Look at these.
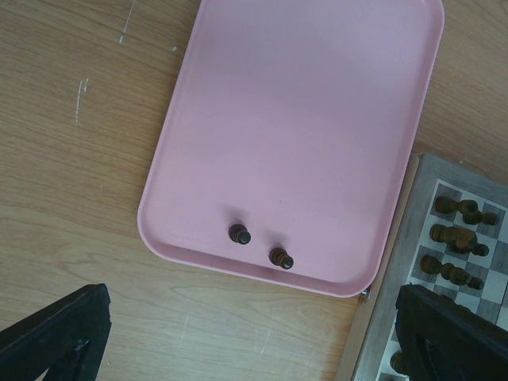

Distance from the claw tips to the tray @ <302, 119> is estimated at 21cm.
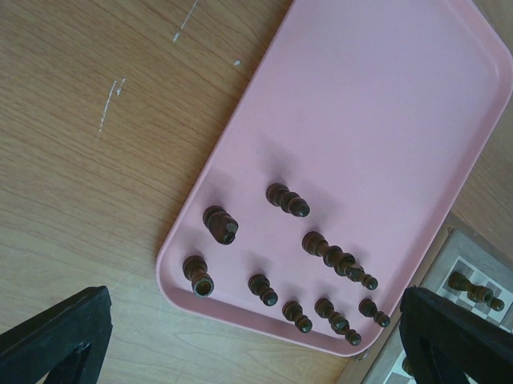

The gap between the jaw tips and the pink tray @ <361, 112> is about 19cm.
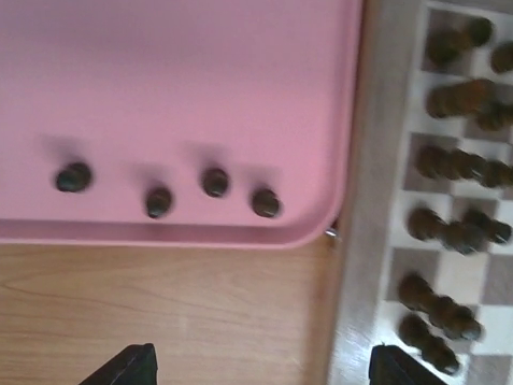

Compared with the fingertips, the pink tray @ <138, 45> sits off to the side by 6cm left.
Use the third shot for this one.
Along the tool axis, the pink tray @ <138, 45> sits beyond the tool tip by 15cm.
